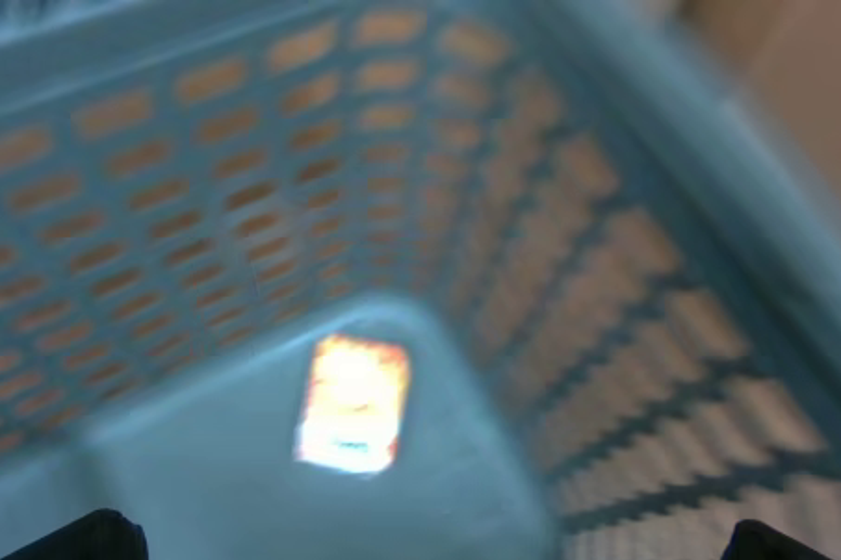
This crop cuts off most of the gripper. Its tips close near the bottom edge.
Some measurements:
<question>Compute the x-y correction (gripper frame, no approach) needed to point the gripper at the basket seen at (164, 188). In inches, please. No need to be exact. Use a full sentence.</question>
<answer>The in-plane displacement between the gripper axis and the basket seen at (164, 188) amounts to 4 inches left and 1 inch up.</answer>
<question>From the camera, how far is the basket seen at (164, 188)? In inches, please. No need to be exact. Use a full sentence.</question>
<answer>The distance between the lens and the basket seen at (164, 188) is 10 inches.</answer>
